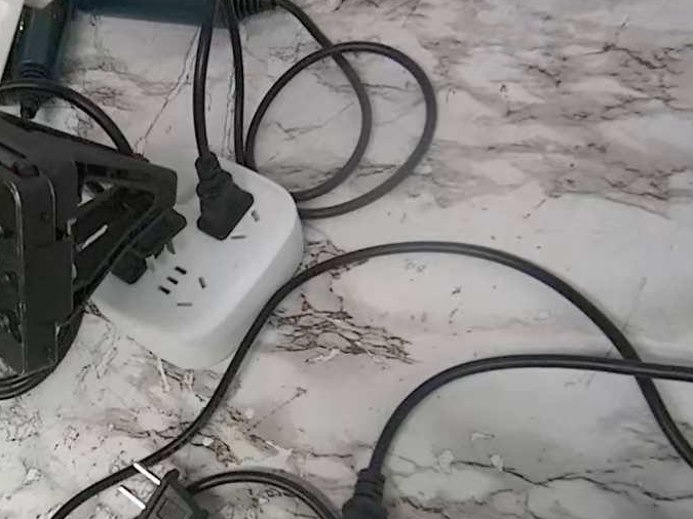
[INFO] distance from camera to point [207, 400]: 33.7 centimetres.
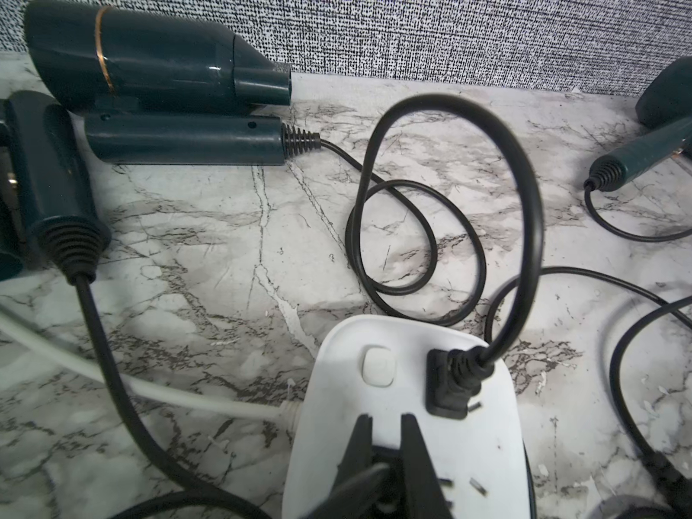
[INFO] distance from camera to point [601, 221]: 21.6 centimetres.
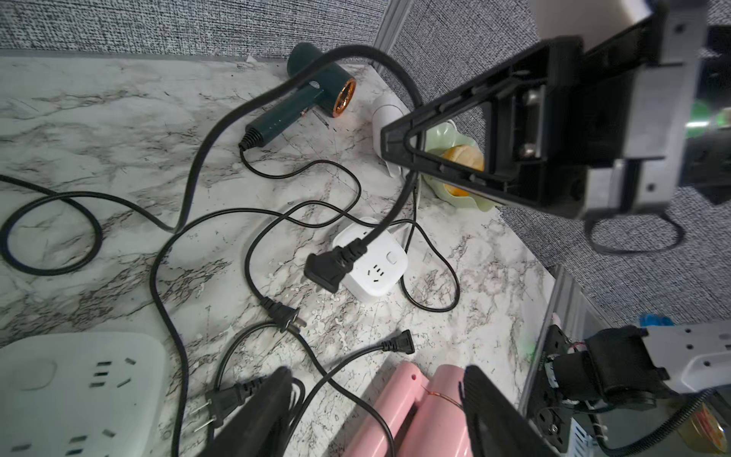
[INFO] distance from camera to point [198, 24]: 41.1 centimetres.
